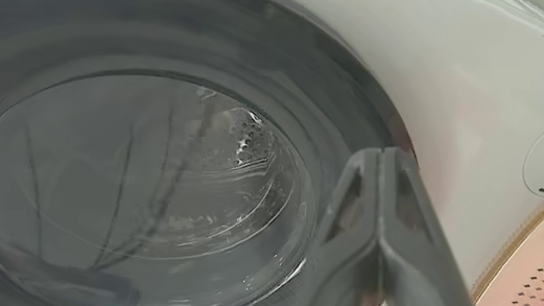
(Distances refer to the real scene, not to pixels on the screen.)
Tell me how far it is between the spot at (310, 87) and the spot at (249, 10). 7.1 centimeters
Tell me how far into the scene the spot at (249, 10) sits, measured from the camera. 39.4 centimeters
How far is the spot at (174, 135) away from the spot at (18, 196)? 14.6 centimeters
Is the spot at (446, 175) less than 80 centimeters away from where the picture was taken? Yes
Say the depth of the spot at (18, 196). 51.2 centimeters
In this image, which is closer: the spot at (310, 87) or the spot at (174, 135)? The spot at (310, 87)
Depth reading at the spot at (265, 15)? 39.4 centimeters
